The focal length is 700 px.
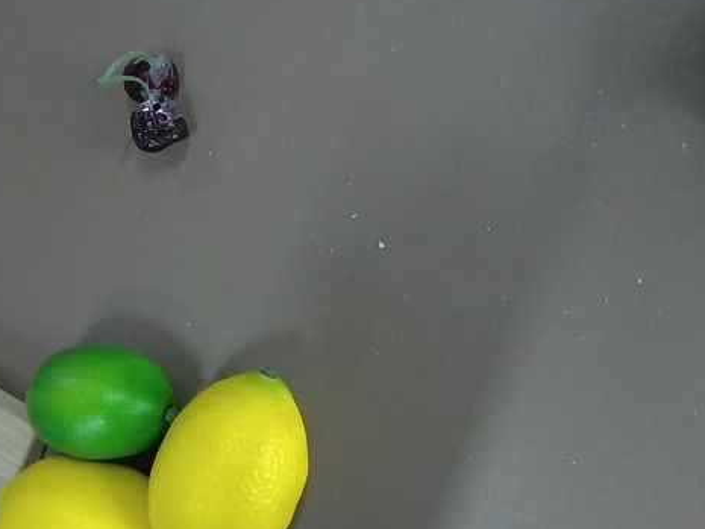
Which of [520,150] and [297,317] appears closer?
[520,150]

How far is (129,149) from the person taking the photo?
1.206 feet

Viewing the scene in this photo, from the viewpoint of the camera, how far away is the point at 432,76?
1.085ft

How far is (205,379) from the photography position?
35.7 centimetres

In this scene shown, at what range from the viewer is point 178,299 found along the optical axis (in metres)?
0.360

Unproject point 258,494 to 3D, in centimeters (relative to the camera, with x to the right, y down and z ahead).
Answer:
(-3.9, 9.6, 29.6)

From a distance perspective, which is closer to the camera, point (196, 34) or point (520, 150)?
point (520, 150)

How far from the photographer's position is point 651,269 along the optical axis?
0.308m

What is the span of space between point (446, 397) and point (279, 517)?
9.1 cm

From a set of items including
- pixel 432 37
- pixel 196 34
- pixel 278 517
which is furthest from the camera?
pixel 196 34

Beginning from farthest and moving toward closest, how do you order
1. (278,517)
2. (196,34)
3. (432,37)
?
(196,34) → (432,37) → (278,517)

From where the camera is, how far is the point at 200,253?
1.174 ft

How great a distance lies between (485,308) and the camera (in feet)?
1.065

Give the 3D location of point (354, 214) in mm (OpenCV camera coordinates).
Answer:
(1, -24, 339)

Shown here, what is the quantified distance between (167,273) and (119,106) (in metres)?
0.092

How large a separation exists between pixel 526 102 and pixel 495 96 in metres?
0.015

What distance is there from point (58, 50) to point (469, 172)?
9.08 inches

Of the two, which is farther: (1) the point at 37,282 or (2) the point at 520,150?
(1) the point at 37,282

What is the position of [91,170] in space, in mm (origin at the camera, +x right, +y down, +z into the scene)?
(-138, -50, 373)

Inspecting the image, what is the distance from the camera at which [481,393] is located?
1.067 feet

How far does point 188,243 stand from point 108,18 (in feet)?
0.421

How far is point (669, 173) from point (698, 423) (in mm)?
110

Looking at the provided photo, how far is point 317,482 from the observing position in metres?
0.343
